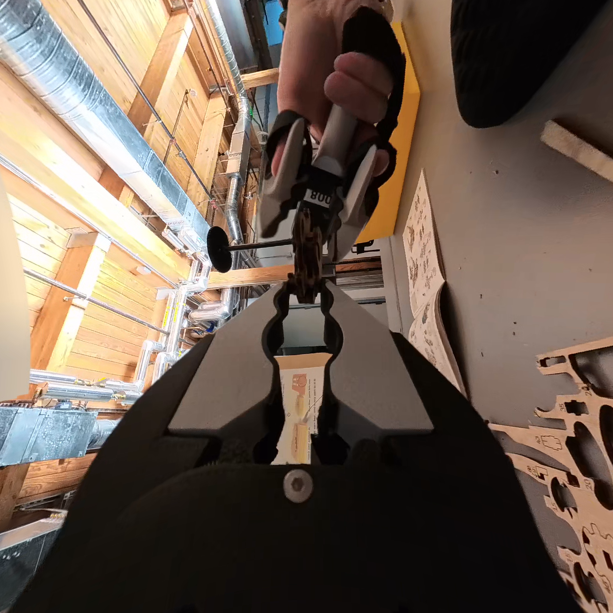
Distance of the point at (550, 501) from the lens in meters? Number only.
0.134
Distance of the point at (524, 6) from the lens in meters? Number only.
0.113
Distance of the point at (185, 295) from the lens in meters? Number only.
3.258
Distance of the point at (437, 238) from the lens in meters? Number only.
0.284
